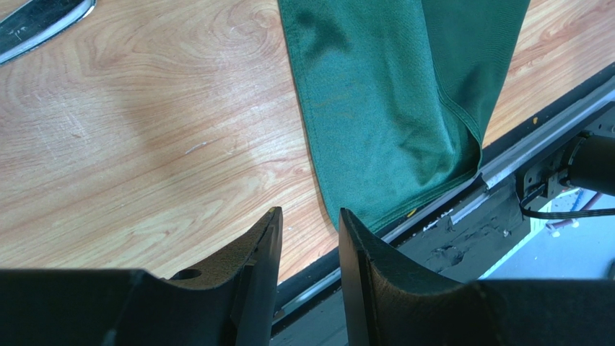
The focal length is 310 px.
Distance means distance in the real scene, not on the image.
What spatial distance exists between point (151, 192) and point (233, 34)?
0.096 meters

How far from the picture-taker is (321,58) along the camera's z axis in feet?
0.628

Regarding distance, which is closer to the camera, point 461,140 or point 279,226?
point 279,226

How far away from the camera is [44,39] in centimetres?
12.9

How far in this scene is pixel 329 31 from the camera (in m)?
0.189

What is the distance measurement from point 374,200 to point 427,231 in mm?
81

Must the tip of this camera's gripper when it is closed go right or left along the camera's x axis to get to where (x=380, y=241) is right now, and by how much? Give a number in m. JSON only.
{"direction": "right", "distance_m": 0.023}

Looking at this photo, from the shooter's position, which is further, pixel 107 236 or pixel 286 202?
pixel 286 202

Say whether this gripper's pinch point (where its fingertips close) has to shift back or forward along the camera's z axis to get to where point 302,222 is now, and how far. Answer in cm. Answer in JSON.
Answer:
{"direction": "forward", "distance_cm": 7.3}

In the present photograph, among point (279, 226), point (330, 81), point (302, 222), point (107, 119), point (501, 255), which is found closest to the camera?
point (279, 226)

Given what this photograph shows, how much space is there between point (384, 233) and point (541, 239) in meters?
0.281

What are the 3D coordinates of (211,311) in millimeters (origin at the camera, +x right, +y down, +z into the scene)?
(-16, 21, 48)

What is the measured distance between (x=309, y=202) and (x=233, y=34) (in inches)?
4.59

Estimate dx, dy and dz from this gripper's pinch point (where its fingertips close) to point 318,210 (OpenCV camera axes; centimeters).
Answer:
(0.6, 0.6, 7.7)

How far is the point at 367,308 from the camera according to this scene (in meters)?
0.072

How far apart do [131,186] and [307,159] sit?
10.4cm

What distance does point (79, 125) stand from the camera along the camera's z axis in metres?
0.144

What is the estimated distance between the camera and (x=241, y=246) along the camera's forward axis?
0.095 metres

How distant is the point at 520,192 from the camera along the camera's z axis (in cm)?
34.4

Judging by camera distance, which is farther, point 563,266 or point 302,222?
point 563,266

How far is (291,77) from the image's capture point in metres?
0.187

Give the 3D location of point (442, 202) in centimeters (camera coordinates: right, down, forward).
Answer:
(12.7, 2.6, 30.3)

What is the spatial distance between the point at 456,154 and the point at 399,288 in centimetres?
24.8

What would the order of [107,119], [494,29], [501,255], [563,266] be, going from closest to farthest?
[107,119], [494,29], [501,255], [563,266]

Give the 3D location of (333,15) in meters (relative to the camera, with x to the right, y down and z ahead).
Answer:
(0.012, -0.097, 0.187)

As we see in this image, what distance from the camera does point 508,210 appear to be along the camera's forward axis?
0.349 meters

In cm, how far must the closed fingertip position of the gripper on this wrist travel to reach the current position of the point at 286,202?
6.4
